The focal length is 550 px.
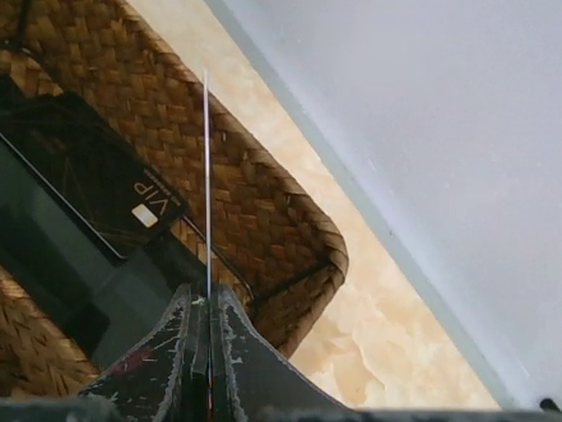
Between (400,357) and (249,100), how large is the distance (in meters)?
0.178

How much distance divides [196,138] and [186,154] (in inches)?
0.53

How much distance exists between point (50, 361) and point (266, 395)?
0.113 meters

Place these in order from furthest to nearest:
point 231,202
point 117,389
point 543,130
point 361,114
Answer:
point 361,114 → point 543,130 → point 231,202 → point 117,389

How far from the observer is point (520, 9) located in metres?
0.268

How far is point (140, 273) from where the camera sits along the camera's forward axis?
24.2 centimetres

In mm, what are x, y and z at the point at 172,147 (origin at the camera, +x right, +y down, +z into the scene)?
(-50, -29, 250)

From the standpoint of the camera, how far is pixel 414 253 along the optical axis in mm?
365

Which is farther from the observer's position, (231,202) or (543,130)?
(543,130)

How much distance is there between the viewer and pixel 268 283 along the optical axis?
10.31 inches

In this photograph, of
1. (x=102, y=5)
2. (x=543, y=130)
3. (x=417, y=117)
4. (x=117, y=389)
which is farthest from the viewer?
(x=417, y=117)

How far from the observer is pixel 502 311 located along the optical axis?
349 mm

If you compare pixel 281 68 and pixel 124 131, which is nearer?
pixel 124 131

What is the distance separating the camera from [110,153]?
25.5cm

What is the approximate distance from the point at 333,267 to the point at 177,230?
0.274 ft

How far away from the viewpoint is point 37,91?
0.255 meters

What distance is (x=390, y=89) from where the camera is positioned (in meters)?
0.327

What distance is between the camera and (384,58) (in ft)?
1.050

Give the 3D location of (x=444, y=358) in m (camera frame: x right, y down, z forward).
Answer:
(0.098, 0.090, 0.345)

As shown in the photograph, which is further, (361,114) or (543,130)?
(361,114)

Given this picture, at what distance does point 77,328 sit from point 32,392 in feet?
0.106

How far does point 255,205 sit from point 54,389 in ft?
0.362

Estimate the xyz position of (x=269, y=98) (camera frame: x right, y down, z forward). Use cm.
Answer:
(-0.8, -7.1, 35.3)
